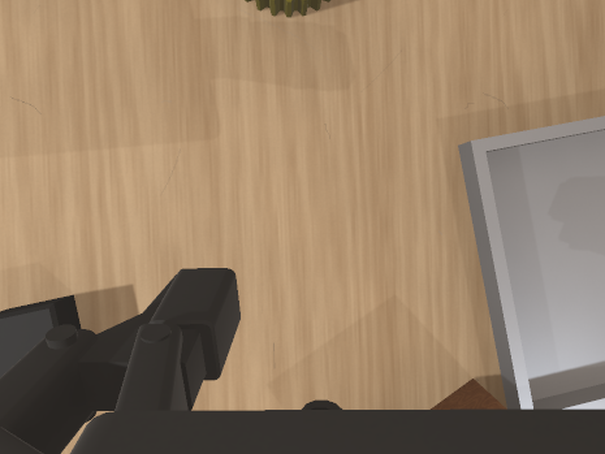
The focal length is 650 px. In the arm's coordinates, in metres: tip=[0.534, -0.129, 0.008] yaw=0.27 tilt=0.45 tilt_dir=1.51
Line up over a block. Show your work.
Block: pixel (24, 329)
Spot straight below the gripper: (369, 254)
Offset right in the picture ~ -0.109 m
Offset up in the picture ~ -0.019 m
Picture right, in the arm's axes = (cos(yaw), sin(yaw)) = (cos(0.27), sin(0.27)) = (0.964, 0.267)
Picture up, in the arm's axes = (-sin(yaw), cos(yaw)) = (-0.267, 0.964)
Move = offset right * picture right + offset up * picture up = -0.109 * (0.964, 0.267) + (-0.019) * (-0.267, 0.964) = (-0.100, -0.047) m
Goal = tip + move = (0.534, -0.129) + (-0.100, -0.047) = (0.434, -0.176) m
Length of the move = sqrt((-0.100)**2 + (-0.047)**2) = 0.110 m
Lined up already (within 0.02 m)? 0.110 >= 0.02, so no
